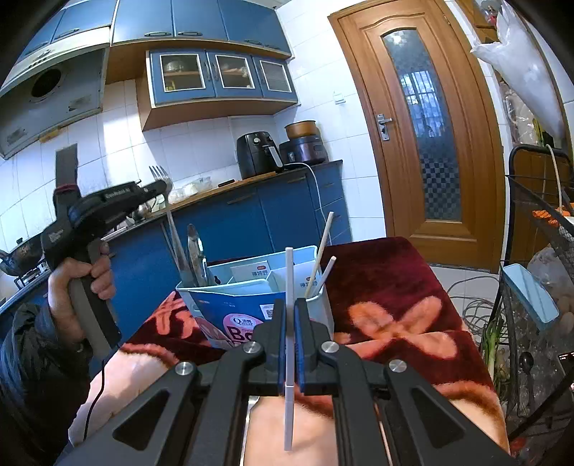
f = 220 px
1. From the camera's point of view, which is nearer: the spot at pixel <159, 222> or the spot at pixel <452, 218>?
The spot at pixel <159, 222>
2. At what distance from the camera does the spot at pixel <424, 193> appear (centimeters)?
About 115.2cm
3. Report the depth value at the spot at pixel <278, 81>. (in centimeters)
About 125.0cm
4. What's the spatial distance between the spot at pixel <416, 275> and the spot at pixel <424, 193> (centimeters)?
About 111.3cm
5. What's the camera's distance to the spot at pixel <416, 275> (centimeters)?
About 32.6cm
6. Find the real distance, not the image one, between the spot at pixel <227, 211> and the spot at pixel <278, 81>. (in centimeters)
About 112.8cm
